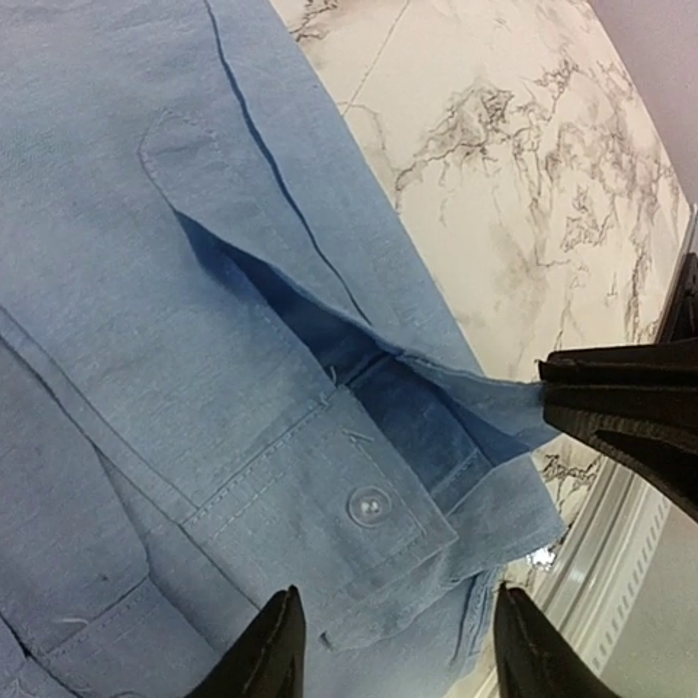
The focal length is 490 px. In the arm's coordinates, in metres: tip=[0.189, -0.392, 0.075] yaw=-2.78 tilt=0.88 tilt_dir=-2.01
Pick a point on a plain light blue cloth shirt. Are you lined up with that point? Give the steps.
Plain light blue cloth shirt: pixel (205, 393)
Going straight down, the gripper lands at: (275, 557)
Gap right in the image ~ -0.021 m
Gap up in the image ~ 0.050 m
Image right, in the arm's axes = (cos(yaw), sin(yaw)) = (cos(-2.78), sin(-2.78)) = (-0.935, -0.354)
Image up, in the arm's axes = (-sin(yaw), cos(yaw)) = (0.354, -0.935)
Move = gap right * image right + gap up * image up = -0.021 * (-0.935, -0.354) + 0.050 * (0.354, -0.935) = (0.037, -0.039) m
Target = tip + move = (0.189, -0.392) + (0.037, -0.039) = (0.226, -0.431) m
Length of the move = sqrt(0.037**2 + (-0.039)**2) = 0.054 m
Lined up (within 0.02 m)? 0.054 >= 0.02, so no
